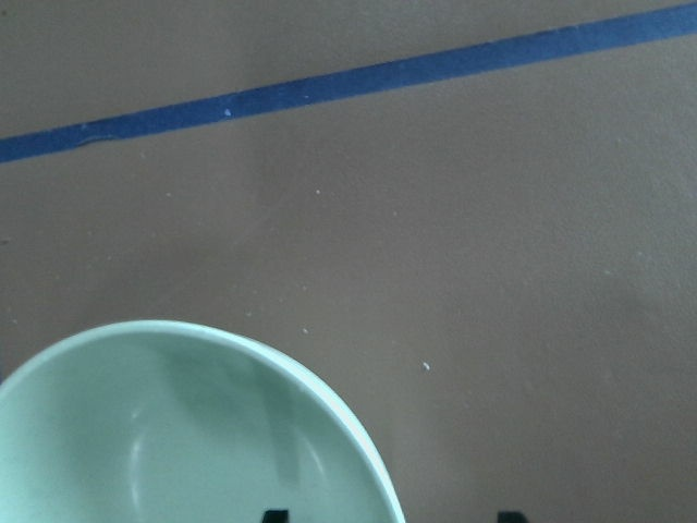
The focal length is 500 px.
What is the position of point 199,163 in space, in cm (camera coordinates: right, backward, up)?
(-5.7, -19.2, 3.7)

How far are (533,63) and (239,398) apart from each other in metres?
0.156

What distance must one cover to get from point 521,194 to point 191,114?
12.6 centimetres

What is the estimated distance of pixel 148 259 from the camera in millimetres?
194

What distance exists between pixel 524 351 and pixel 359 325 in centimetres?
5.7

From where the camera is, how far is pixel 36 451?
16.0 centimetres

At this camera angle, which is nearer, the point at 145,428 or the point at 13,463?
the point at 13,463

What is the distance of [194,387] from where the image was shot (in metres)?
0.182

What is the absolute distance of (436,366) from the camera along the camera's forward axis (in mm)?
175

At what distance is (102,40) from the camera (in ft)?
0.658

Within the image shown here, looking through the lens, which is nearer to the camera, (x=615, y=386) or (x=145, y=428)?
(x=615, y=386)

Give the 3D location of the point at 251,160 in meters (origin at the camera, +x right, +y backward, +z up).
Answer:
(-0.037, -0.189, 0.037)

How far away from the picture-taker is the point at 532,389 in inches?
6.68

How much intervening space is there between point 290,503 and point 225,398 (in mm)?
44

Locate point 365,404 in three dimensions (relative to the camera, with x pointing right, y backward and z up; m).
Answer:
(0.005, -0.179, -0.051)

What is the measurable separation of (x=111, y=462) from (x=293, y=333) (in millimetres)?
80

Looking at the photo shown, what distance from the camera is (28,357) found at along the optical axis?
0.663 ft

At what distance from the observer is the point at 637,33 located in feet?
0.550

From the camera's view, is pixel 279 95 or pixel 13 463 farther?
pixel 279 95

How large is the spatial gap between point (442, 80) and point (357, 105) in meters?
0.031

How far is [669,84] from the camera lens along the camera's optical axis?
16.6 cm
